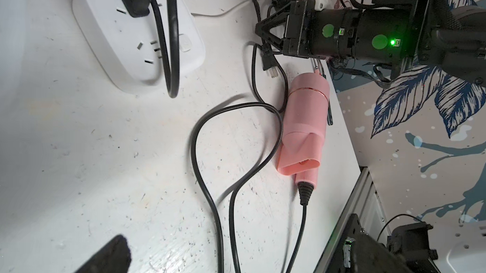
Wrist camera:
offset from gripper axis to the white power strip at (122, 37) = Left by 9.2 centimetres, up by 5.5 centimetres
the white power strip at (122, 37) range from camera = 18.4 centimetres
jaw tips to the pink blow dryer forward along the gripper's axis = 23.3 centimetres
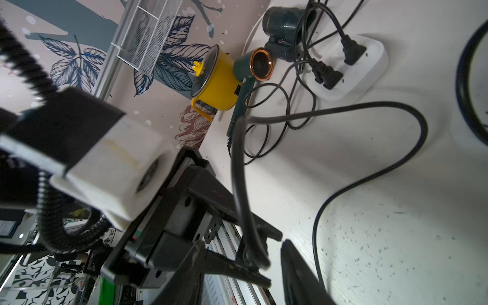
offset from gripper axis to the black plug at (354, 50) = Right by 15.8 centimetres, up by 9.8 centimetres
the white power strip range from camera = 24.3 centimetres
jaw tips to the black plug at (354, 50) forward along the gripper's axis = 21.7 centimetres
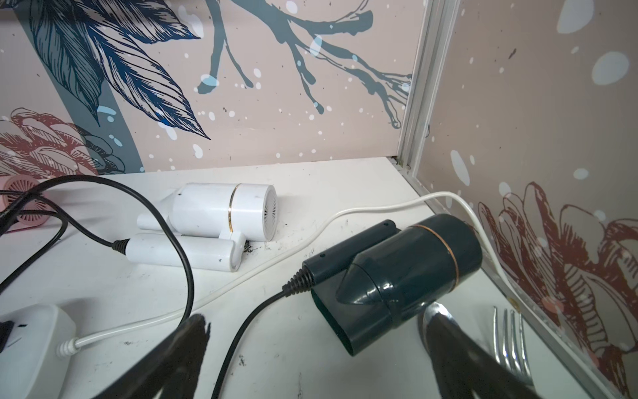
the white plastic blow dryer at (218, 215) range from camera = 25.8 centimetres
